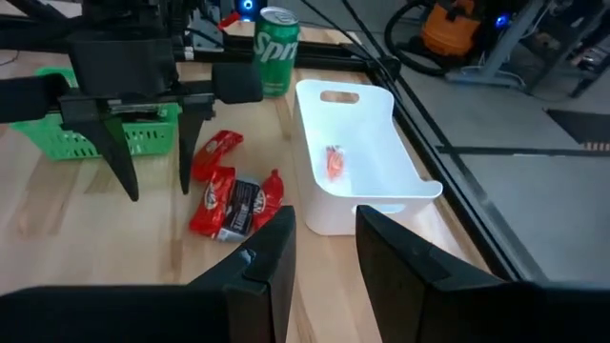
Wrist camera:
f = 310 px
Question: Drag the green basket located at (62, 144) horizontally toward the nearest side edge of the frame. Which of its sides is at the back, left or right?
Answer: right

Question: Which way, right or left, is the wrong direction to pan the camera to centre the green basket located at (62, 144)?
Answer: right

